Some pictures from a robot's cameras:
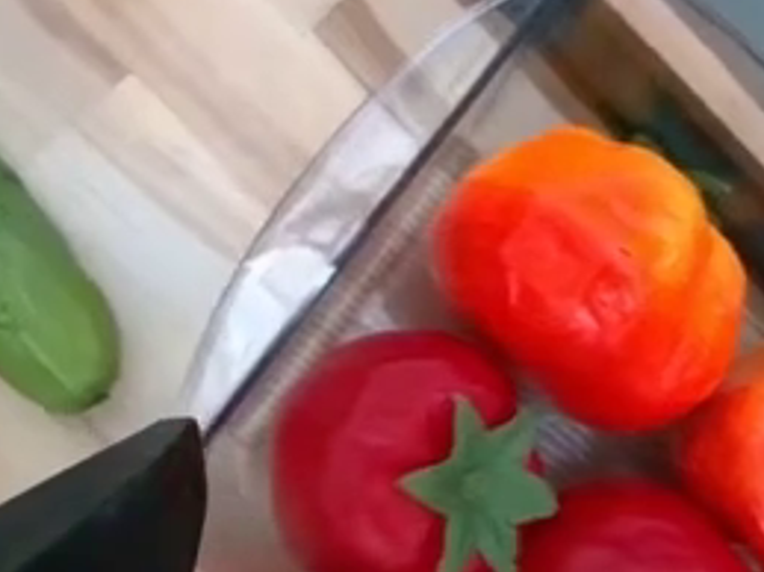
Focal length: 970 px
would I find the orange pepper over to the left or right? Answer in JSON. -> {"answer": "right"}
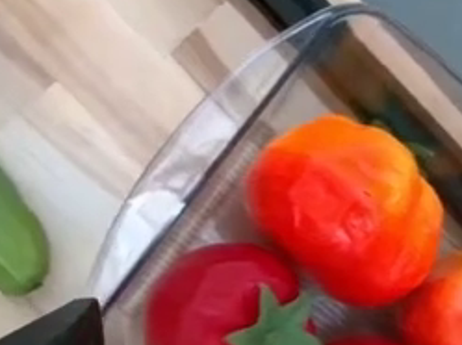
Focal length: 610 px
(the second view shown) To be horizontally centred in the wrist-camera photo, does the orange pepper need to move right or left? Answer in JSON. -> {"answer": "left"}
